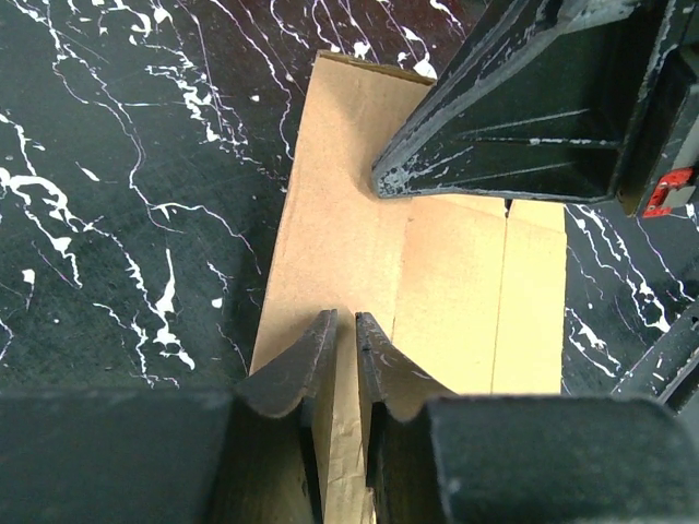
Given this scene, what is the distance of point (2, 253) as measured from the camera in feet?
0.675

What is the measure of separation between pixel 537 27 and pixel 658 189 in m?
0.060

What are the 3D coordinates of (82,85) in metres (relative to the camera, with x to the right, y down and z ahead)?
(-0.148, -0.099, 0.231)

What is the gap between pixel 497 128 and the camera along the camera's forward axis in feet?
0.440

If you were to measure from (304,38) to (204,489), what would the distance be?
0.294 m

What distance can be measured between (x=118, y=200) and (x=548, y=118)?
0.208 m

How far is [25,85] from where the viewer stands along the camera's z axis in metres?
0.223

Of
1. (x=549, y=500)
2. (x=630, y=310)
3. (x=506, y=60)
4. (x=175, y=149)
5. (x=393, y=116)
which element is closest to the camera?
(x=549, y=500)

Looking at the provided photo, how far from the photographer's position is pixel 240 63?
0.850 feet

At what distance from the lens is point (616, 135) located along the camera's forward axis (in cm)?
12.3

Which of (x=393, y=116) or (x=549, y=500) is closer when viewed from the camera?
(x=549, y=500)

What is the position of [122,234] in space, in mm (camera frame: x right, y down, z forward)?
(-120, -17, 222)

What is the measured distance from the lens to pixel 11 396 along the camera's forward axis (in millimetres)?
34

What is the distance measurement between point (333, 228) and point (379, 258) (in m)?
0.020

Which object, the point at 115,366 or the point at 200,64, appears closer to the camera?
the point at 115,366

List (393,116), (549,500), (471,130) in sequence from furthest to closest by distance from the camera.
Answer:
1. (393,116)
2. (471,130)
3. (549,500)

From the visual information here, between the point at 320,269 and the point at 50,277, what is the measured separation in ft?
0.488

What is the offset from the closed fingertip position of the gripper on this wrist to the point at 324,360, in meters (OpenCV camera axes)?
(-0.004, 0.004, -0.047)

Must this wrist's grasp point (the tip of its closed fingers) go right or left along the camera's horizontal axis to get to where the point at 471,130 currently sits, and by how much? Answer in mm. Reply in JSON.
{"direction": "right", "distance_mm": 40}

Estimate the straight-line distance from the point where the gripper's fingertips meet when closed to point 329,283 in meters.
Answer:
0.015

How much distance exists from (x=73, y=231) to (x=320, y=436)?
0.621ft

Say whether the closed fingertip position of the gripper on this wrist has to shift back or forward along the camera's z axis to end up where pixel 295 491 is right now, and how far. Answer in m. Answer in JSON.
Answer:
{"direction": "back", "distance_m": 0.083}

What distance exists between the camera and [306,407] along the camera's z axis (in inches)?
2.85

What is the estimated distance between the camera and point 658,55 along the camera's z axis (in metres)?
0.099

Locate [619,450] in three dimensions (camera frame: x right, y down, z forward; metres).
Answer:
(0.020, 0.014, 0.032)

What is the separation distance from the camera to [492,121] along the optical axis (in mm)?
133
